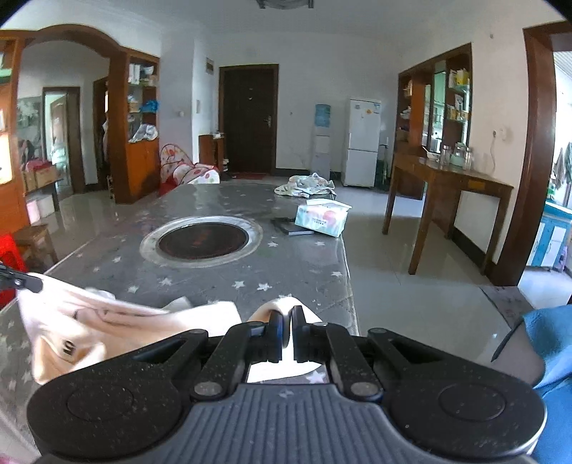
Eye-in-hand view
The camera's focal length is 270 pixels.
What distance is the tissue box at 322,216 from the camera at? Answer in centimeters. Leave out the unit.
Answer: 65
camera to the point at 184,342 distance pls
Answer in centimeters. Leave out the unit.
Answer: 8
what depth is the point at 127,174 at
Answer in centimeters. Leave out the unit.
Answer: 294
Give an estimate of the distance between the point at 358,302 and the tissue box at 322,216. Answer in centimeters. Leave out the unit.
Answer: 100
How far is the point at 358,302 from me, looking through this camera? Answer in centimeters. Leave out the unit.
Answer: 150
